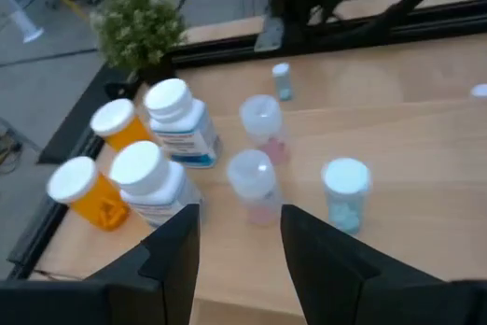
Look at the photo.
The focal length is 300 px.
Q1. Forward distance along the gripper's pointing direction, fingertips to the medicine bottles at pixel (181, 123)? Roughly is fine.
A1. That'd be 6 inches.

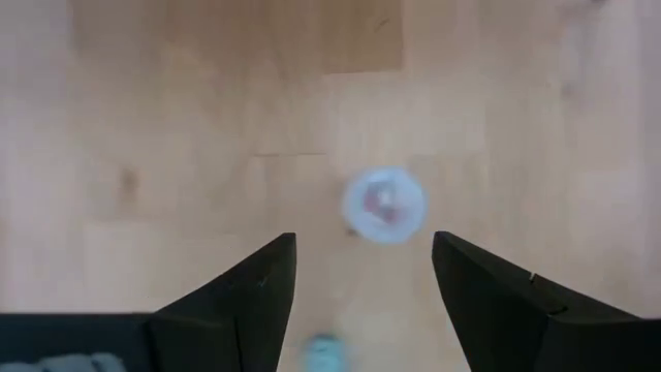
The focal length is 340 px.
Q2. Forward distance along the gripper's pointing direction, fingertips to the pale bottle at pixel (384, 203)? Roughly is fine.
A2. That'd be 3 inches.

